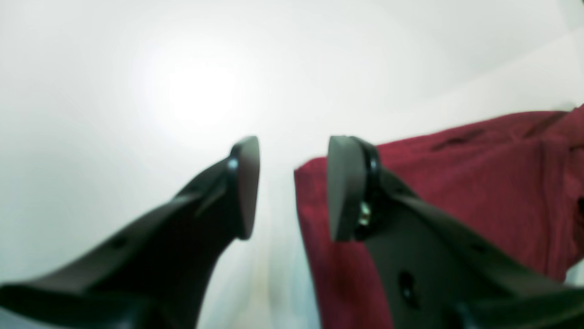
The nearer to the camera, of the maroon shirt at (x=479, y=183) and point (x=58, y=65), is point (x=58, y=65).
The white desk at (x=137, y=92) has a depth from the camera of 17.0 centimeters.
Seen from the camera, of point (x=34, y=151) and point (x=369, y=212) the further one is point (x=34, y=151).
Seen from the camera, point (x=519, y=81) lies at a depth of 26.7 centimeters.
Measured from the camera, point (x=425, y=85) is 22.8 centimeters away.
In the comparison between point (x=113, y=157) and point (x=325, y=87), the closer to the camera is point (x=113, y=157).
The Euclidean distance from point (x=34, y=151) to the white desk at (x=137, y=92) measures 7.0 centimeters.
